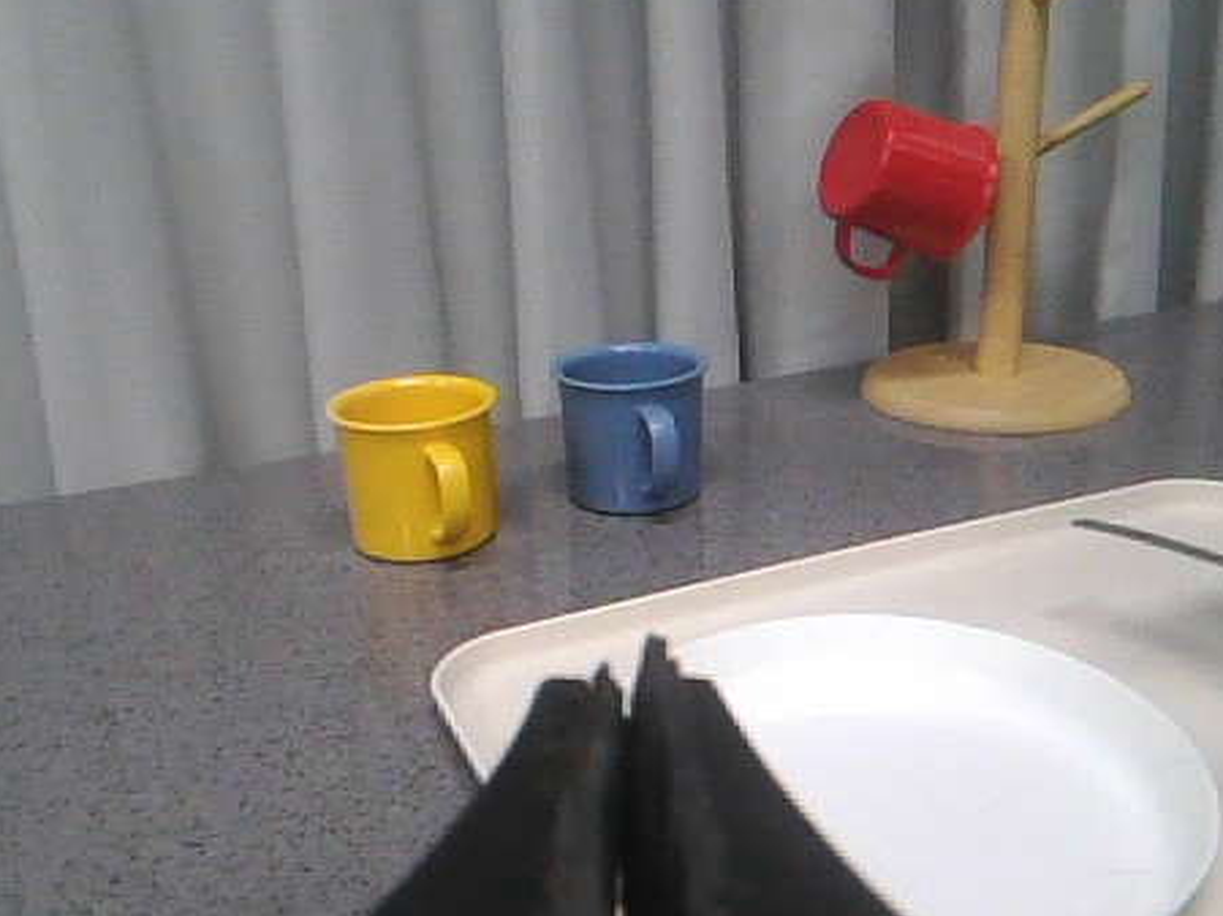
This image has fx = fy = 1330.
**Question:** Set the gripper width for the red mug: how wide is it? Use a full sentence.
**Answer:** For the red mug, the width is 3.7 inches.

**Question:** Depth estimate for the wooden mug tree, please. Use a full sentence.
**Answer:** The distance between the lens and the wooden mug tree is 28.9 inches.

